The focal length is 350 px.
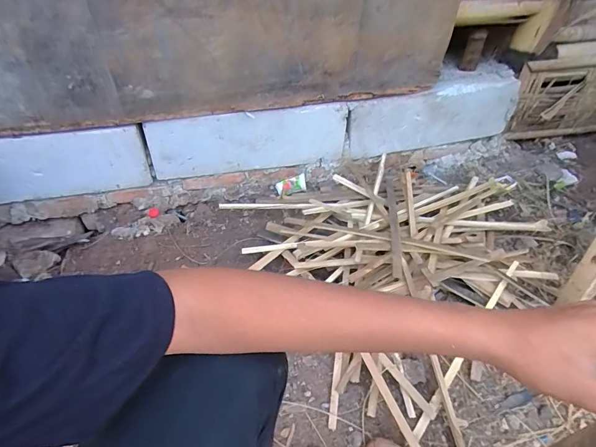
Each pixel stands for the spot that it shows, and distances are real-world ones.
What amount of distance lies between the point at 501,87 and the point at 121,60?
116.9 centimetres

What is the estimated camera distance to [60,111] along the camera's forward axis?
0.889 meters

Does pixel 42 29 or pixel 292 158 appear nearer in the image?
pixel 42 29

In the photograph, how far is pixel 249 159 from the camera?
1.123 metres

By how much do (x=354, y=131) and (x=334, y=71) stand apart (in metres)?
0.206

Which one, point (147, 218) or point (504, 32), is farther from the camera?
point (504, 32)

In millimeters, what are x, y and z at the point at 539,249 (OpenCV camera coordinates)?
(710, 77, 1036)

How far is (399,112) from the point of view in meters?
1.138

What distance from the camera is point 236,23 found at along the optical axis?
2.789ft

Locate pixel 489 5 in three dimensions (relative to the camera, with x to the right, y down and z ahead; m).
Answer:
(0.558, -0.636, 1.023)

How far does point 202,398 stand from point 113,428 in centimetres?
7.6

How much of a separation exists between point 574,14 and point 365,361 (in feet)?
4.253

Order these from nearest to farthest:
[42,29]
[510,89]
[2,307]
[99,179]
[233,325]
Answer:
[2,307]
[233,325]
[42,29]
[99,179]
[510,89]

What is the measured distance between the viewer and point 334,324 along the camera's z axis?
27.8 cm

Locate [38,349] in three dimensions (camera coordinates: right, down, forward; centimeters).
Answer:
(-14.7, 7.1, 19.9)

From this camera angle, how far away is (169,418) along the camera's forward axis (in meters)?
0.289

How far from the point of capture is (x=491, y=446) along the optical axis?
69.2cm

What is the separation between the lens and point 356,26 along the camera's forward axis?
0.949 metres

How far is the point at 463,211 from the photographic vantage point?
1.001 meters

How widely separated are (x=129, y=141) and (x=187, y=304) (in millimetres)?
863

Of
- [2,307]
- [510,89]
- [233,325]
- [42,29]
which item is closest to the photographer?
[2,307]

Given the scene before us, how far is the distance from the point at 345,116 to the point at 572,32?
2.635 feet

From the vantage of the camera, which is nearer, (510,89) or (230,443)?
(230,443)
